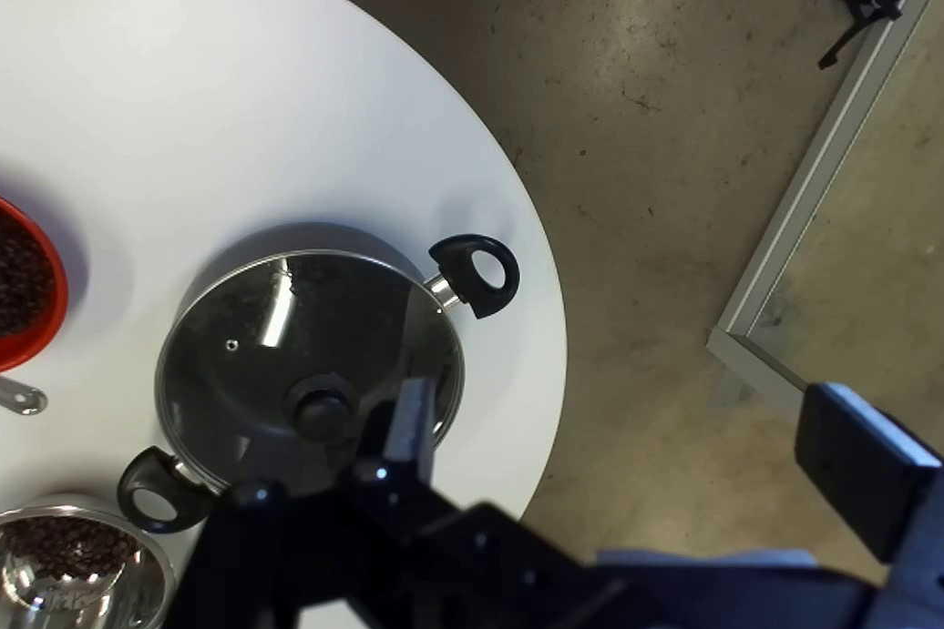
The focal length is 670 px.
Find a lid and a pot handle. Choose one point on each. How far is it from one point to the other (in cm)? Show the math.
Lid: at (294, 347), depth ≈ 52.3 cm
Pot handle: at (453, 251), depth ≈ 53.4 cm
Difference across the image ≈ 14.5 cm
Depth difference = 53.4 − 52.3 = 1.1 cm
Total distance = √(difference across the image² + depth difference²) = √(14.5² + 1.1²) = 14.5 cm
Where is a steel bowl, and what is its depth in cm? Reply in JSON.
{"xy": [7, 608], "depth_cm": 61.0}
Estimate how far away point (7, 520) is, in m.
0.55
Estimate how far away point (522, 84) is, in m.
1.39
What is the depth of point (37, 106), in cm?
50.1
